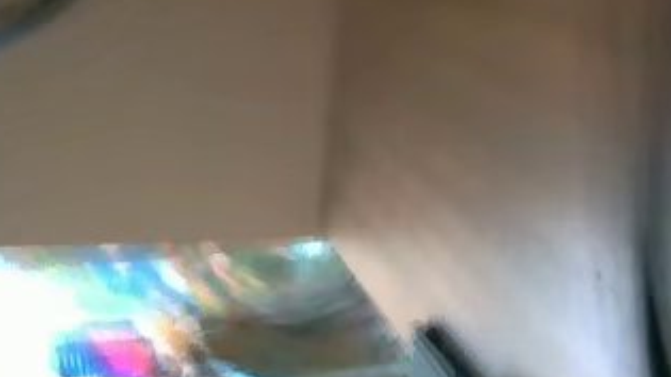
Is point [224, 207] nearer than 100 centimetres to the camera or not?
yes

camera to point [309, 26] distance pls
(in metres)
about 0.806 metres

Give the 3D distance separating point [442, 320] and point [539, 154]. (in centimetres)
about 21.3 centimetres

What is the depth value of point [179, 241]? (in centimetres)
about 85.9 centimetres

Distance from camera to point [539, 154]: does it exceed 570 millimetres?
no

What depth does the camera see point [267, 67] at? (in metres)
about 0.807 metres

